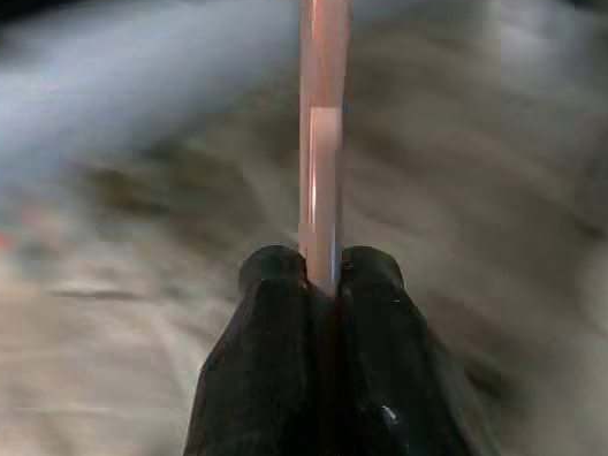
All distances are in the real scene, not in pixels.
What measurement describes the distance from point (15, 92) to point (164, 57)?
10.5cm

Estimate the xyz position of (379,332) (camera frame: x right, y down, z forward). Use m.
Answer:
(0.010, 0.014, 0.065)

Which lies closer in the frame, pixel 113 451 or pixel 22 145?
pixel 22 145

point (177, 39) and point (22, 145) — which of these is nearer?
point (22, 145)

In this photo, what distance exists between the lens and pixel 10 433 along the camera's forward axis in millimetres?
867

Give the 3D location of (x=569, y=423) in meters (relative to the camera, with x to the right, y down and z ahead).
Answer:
(0.473, 0.349, 0.846)

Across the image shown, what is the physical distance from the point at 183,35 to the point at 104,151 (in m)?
0.117

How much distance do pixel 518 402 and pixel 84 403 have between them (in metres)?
0.828

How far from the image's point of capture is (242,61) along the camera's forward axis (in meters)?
0.374

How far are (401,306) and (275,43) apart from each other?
364mm

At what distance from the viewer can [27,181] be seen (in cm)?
28.5

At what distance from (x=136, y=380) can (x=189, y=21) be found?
30.00 inches

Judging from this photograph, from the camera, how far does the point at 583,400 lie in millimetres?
865

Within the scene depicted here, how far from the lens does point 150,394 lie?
2.966ft

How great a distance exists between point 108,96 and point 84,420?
30.99 inches

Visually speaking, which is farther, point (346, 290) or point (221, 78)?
point (221, 78)

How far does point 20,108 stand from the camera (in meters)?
0.301

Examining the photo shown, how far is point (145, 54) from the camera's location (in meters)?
0.346

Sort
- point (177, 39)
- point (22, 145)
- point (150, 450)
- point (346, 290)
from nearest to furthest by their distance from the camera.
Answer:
point (346, 290) → point (22, 145) → point (177, 39) → point (150, 450)

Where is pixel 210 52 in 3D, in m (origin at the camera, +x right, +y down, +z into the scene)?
(-0.070, -0.131, 0.351)

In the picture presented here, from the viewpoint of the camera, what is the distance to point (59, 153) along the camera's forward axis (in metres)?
0.295

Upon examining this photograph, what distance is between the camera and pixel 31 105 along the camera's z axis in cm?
30.3

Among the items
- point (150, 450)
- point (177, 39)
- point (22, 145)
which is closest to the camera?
point (22, 145)
